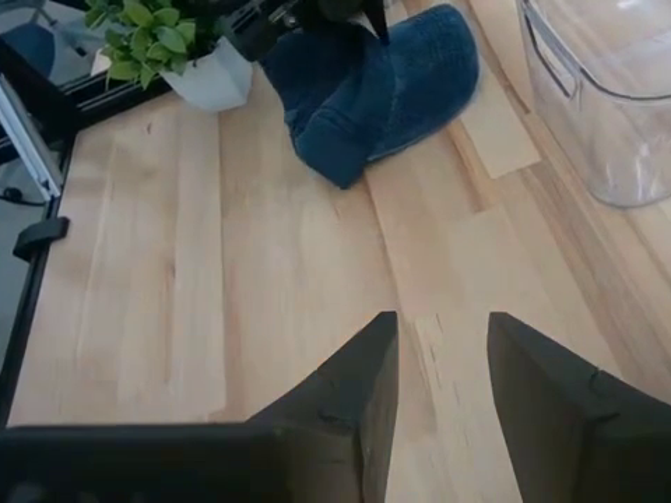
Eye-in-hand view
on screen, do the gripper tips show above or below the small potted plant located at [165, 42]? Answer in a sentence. The gripper tips appear below the small potted plant located at [165, 42] in the picture.
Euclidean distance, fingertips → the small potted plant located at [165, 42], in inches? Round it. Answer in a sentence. Measured at the fingertips, my distance to the small potted plant located at [165, 42] is 15 in.
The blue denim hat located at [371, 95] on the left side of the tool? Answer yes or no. Yes.
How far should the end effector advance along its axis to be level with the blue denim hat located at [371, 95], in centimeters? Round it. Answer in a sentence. The forward distance from the fingertips along the gripper's axis to the blue denim hat located at [371, 95] is 29 cm.
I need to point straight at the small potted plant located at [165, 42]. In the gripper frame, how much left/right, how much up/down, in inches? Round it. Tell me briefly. Move 8 in to the left and 4 in up.
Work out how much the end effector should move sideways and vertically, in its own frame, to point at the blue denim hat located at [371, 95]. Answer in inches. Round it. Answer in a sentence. It's 1 in to the left and 2 in up in the gripper's frame.
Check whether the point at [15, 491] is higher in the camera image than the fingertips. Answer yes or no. No.
